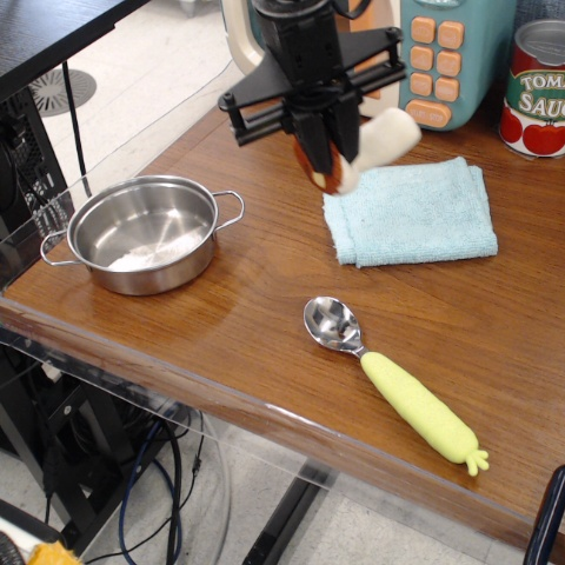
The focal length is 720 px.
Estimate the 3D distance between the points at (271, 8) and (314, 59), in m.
0.04
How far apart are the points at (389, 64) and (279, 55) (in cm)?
6.3
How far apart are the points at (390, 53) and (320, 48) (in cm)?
4.8
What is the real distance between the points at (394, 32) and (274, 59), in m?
0.07
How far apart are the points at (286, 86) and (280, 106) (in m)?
0.02
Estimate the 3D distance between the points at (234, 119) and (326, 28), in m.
0.07
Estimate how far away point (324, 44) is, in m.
0.35
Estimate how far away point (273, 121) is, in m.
0.38
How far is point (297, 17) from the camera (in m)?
0.33
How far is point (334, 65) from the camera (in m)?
0.37
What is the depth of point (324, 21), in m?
0.35
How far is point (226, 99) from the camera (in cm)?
36.7
